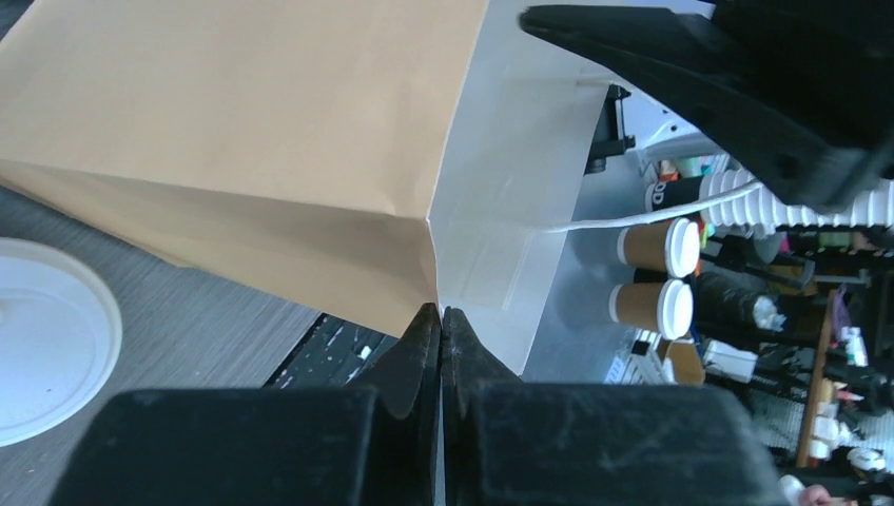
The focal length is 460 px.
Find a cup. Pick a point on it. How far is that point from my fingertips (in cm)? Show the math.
Where the fingertips would meet: pixel (439, 310), depth ≈ 14.9 cm
Cup: pixel (649, 306), depth ≈ 68.0 cm
Ahead = object depth - fingertip depth = 68.0 - 14.9 = 53.1 cm
Right of the fingertips ≈ 30.7 cm
Down from the fingertips ≈ 5.7 cm
Distance = √(ahead² + right² + down²) = √(53.1² + 30.7² + 5.7²) = 61.6 cm
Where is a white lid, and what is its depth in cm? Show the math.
Position in the image: (60, 326)
Edge pixels: (61, 252), (61, 422)
Size in pixels = 422 - 252 = 170 px
True size ≈ 7.6 cm
Distance = focal length · true size / size in pixels = 460 · 7.6 / 170 = 20.6 cm
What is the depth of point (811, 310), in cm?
297.1
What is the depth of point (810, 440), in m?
2.39
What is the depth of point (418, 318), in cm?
12.4
